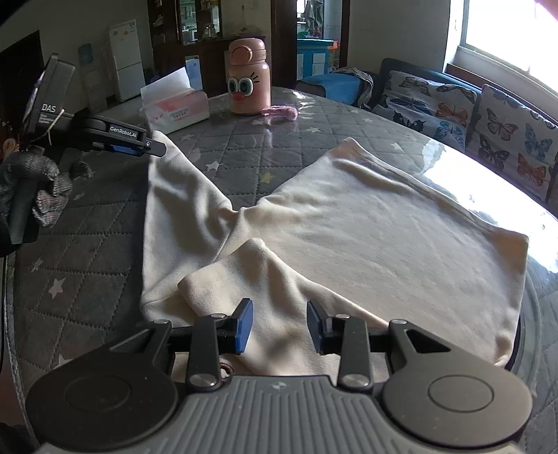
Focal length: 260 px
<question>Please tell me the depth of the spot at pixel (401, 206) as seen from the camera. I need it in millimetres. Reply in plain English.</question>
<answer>It's roughly 263 millimetres from the lens.</answer>
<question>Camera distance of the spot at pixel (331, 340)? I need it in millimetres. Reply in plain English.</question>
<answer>It's roughly 90 millimetres from the lens.</answer>
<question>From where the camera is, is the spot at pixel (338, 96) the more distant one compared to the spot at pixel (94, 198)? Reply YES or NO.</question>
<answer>YES</answer>
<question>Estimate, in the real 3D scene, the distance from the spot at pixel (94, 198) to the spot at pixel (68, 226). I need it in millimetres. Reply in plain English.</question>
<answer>I get 57 millimetres.</answer>
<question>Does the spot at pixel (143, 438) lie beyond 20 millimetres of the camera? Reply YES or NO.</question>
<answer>YES</answer>
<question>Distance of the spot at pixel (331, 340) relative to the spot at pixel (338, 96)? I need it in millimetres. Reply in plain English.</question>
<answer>roughly 1479 millimetres</answer>
